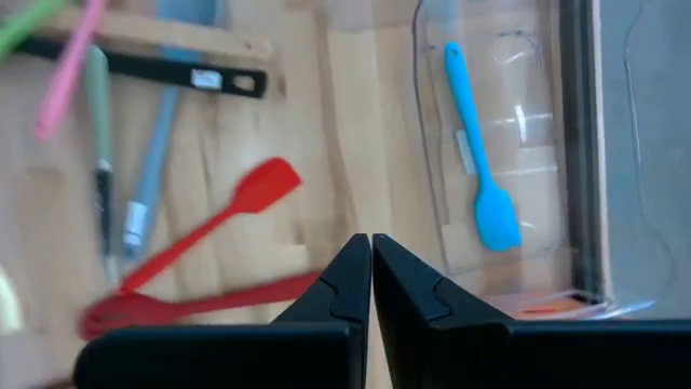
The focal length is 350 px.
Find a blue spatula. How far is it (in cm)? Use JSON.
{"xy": [483, 162], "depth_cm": 34.3}
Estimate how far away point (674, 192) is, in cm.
36.5
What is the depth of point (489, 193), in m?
0.35
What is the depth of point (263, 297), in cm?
34.2
